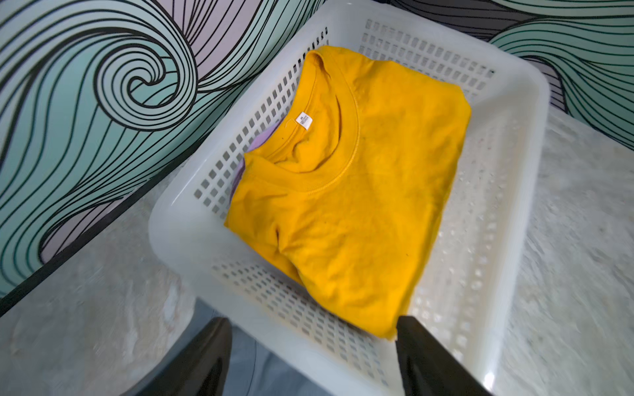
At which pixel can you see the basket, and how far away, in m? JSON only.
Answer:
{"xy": [540, 113], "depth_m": 0.217}

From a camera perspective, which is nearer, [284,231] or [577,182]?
[284,231]

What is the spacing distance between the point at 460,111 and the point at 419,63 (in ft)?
0.260

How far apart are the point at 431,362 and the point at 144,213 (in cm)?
34.5

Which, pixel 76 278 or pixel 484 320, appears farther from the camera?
pixel 76 278

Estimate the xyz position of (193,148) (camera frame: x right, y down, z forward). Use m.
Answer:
(-0.186, -0.072, 0.341)

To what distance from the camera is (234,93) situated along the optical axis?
34.1 centimetres

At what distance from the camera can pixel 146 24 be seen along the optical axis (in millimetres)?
218

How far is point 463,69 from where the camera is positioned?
268 millimetres

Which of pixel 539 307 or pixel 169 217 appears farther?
pixel 539 307

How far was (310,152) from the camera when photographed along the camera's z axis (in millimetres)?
252

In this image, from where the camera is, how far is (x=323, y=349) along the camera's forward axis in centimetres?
14.9

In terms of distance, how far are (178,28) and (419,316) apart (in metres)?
0.398

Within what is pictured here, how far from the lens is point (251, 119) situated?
0.734 ft

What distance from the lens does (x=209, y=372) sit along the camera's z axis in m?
0.076

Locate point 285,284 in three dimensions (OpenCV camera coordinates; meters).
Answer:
(-0.030, 0.085, 0.235)

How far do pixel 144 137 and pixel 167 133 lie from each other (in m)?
0.028

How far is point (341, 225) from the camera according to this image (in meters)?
0.227
